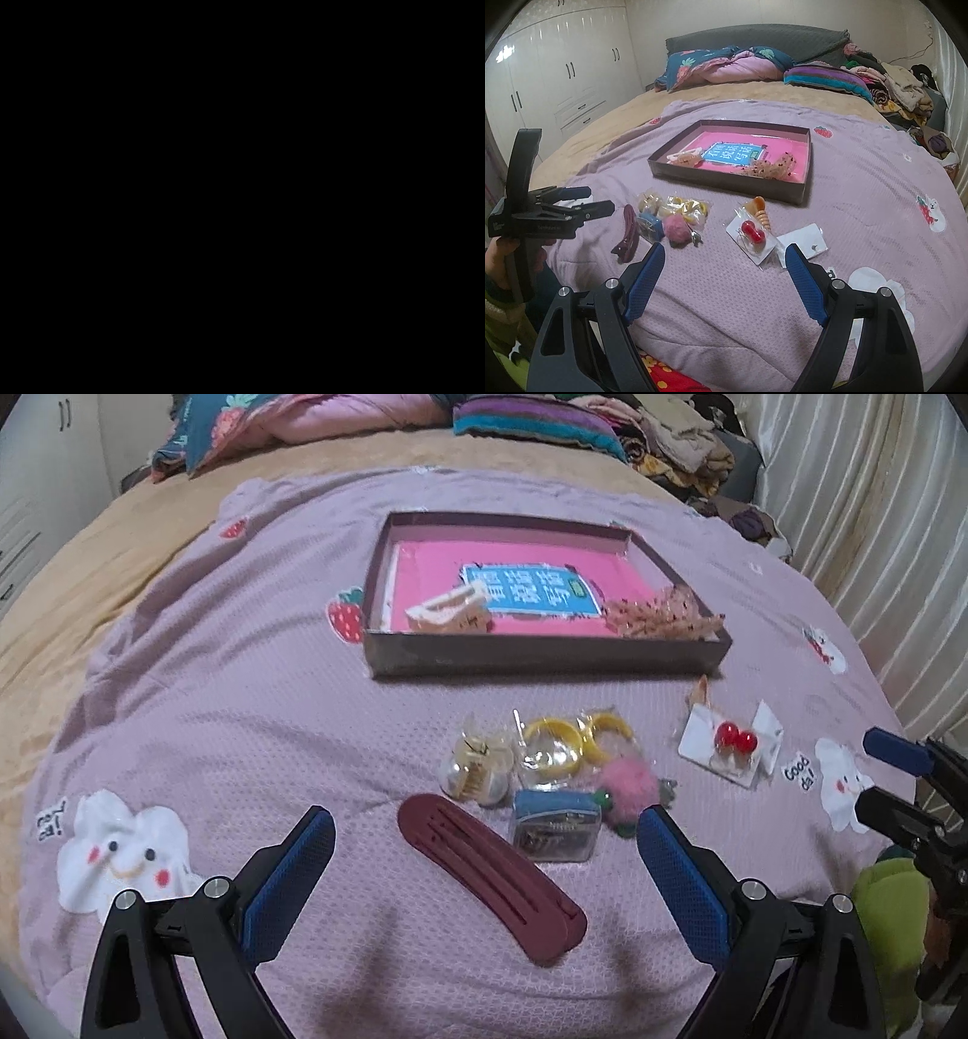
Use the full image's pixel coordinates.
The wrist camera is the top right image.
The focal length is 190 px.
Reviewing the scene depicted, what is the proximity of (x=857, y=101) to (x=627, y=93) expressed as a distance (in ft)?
9.29

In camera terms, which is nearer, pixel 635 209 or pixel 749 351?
pixel 749 351

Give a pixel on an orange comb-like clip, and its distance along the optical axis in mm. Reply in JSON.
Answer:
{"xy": [761, 211], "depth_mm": 250}

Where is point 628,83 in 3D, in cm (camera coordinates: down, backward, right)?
(-173.2, -213.6, -145.2)

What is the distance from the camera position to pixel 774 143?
41.8 centimetres

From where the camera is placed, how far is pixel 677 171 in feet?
1.09

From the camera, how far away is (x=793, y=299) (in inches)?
6.75

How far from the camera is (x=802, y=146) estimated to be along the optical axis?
0.40 metres

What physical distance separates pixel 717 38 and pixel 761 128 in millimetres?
1990

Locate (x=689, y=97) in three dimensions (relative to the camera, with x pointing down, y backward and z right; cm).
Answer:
(-58.8, -96.2, -20.7)

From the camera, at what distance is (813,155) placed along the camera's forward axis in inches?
14.20

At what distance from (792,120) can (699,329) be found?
56.8cm

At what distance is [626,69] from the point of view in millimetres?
1975

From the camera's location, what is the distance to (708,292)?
0.631 feet

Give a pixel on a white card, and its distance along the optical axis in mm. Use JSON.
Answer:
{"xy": [806, 241], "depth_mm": 212}

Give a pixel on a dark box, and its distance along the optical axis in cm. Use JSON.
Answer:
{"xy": [726, 186], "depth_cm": 30.7}

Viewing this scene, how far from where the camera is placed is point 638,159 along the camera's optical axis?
0.44 m

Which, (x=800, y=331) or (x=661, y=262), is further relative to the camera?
(x=800, y=331)

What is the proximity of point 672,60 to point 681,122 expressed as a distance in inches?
42.21

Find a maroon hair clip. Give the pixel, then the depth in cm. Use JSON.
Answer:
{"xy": [628, 232], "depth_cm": 25.8}

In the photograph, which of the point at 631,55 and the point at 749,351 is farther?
the point at 631,55
